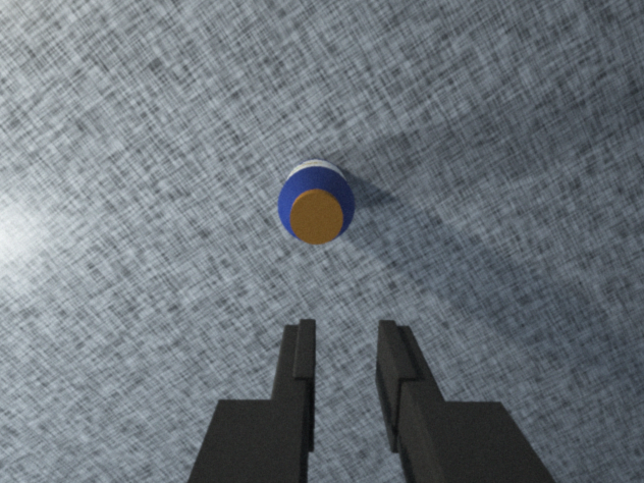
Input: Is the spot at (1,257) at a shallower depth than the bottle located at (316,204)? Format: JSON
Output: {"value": false}
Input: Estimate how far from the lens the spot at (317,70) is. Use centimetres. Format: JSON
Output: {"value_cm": 29.8}
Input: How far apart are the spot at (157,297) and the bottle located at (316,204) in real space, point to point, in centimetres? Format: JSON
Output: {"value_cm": 21.6}
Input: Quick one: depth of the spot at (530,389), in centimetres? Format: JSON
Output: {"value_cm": 38.5}
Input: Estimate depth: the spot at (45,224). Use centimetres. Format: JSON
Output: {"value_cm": 33.0}
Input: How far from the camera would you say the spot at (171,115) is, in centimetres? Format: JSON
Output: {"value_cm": 30.6}
